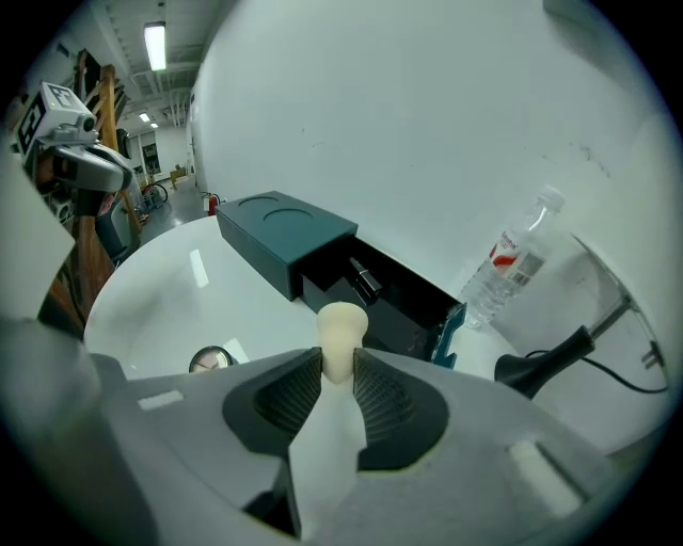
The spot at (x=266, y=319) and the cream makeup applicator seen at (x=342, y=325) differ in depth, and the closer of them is the cream makeup applicator seen at (x=342, y=325).
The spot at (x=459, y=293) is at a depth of 25.8 centimetres.
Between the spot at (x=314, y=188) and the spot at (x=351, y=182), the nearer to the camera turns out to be the spot at (x=351, y=182).
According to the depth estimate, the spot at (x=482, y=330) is 21.2 centimetres from the camera.
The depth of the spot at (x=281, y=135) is 41.7 centimetres.
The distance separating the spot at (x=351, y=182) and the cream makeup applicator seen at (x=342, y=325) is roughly 31.6 centimetres.
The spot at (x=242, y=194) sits 83.2 centimetres from the camera.
